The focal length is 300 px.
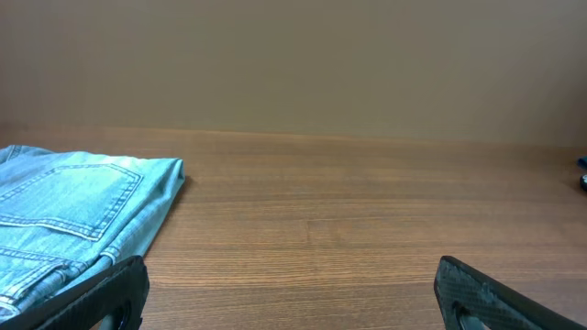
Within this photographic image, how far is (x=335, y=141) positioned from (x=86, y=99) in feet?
1.586

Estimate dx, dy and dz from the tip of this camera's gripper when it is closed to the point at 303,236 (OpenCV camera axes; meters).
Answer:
(0.011, 0.053, 0.267)

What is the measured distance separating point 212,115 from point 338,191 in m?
0.303

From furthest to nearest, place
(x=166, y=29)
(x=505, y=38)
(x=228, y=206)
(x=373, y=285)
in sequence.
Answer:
(x=505, y=38)
(x=166, y=29)
(x=228, y=206)
(x=373, y=285)

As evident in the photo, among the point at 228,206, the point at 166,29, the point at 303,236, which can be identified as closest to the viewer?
the point at 303,236

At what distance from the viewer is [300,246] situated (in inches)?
13.69

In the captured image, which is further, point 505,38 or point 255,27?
point 505,38

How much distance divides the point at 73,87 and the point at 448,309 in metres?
0.663

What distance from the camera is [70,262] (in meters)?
0.258

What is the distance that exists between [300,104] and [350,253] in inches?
13.70

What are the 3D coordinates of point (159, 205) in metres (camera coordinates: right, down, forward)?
(-0.161, 0.048, 0.352)

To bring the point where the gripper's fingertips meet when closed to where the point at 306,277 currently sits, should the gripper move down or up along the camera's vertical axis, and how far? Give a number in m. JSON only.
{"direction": "down", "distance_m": 0.082}

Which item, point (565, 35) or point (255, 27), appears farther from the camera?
point (565, 35)

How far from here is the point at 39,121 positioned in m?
0.563

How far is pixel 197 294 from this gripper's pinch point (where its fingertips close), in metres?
0.222

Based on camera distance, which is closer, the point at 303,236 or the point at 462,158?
the point at 303,236

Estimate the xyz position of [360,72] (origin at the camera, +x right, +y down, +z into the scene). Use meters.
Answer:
(0.130, -0.183, 0.584)

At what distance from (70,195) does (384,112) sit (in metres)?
0.558

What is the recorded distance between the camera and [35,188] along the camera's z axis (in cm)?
33.6

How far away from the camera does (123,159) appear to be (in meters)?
0.408

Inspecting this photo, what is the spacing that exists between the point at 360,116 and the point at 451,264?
0.571 meters

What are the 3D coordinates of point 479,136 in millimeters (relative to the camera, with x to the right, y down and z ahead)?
(434, -70, 695)

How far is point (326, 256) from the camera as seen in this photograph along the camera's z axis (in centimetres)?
33.7

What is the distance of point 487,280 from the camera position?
0.074 metres

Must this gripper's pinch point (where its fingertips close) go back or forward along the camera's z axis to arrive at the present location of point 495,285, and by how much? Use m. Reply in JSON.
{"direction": "back", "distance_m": 0.024}

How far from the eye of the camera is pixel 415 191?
48.2 cm

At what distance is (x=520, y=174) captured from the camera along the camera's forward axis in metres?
0.573
